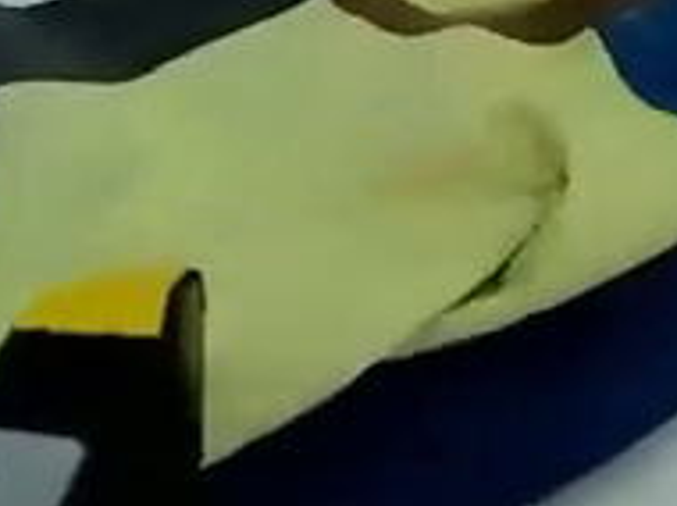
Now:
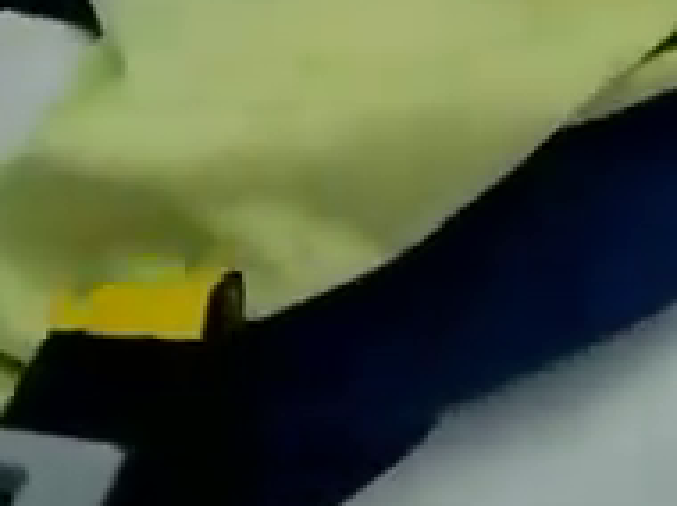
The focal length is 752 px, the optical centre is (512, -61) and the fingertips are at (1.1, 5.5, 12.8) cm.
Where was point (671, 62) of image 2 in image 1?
[487, 307]
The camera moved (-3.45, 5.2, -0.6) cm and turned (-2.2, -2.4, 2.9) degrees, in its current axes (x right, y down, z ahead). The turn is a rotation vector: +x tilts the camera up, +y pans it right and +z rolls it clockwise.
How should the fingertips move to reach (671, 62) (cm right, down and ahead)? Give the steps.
Match in image 1: (487, 307)
Lens distortion: too large to triangulate
Estimated depth: about 16.5 cm
Right of the camera: about 3.6 cm
Down from the camera: about 2.8 cm
From the fingertips = (right, down, depth) - fingertips = (3.6, 2.8, 16.5) - (1.1, 5.5, 12.8) = (2.5, -2.7, 3.7) cm
Between the fingers? no
